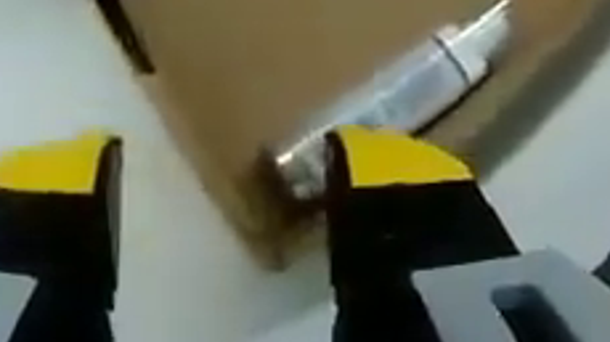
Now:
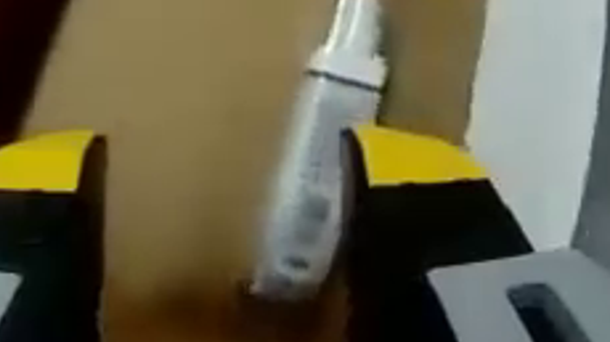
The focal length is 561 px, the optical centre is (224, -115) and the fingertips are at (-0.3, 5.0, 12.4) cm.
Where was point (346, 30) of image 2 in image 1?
[479, 29]
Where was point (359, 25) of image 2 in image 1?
[488, 33]
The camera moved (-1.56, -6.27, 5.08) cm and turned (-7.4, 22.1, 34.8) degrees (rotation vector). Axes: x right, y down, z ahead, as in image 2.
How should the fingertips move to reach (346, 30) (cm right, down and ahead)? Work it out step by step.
Same point in image 1: (479, 29)
Lens distortion: significant, but it mostly cancels in the depth
With the camera's turn undone = (479, 29) rotated by (7.4, -22.1, -34.8) degrees = (268, -145)
Parallax in y = -145 - 30 = -175 px
Pixels from centre = -145 - (-115) = -30 px
Depth = (focal length · move down - pixels from centre · move ahead) / parallax = (561 · (-6.27) - (-30) · 5.08) / (-175) = (-3517.47 - (-152.4)) / (-175) = -3365.07 / (-175) = 19.2 cm
Right of the camera ≈ 4.4 cm
Down from the camera ≈ 5.2 cm
From the fingertips = (right, down, depth) - fingertips = (4.4, 5.2, 19.2) - (-0.3, 5.0, 12.4) = (4.7, 0.2, 6.8) cm
Would closing now pinch that exact spot? no
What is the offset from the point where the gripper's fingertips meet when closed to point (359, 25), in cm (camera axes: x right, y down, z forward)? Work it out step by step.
Same point in image 1: (488, 33)
Lens distortion: significant, but it mostly cancels in the depth
With the camera's turn undone = (488, 33) rotated by (7.4, -22.1, -34.8) degrees = (276, -146)
Parallax in y = -146 - 25 = -171 px
Pixels from centre = -146 - (-115) = -31 px
Depth = (focal length · move down - pixels from centre · move ahead) / parallax = (561 · (-6.27) - (-31) · 5.08) / (-171) = (-3517.47 - (-157.48)) / (-171) = -3359.99 / (-171) = 19.6 cm
Right of the camera ≈ 4.9 cm
Down from the camera ≈ 5.1 cm
From the fingertips = (right, down, depth) - fingertips = (4.9, 5.1, 19.6) - (-0.3, 5.0, 12.4) = (5.2, 0.1, 7.2) cm
Would closing now pinch that exact spot? no
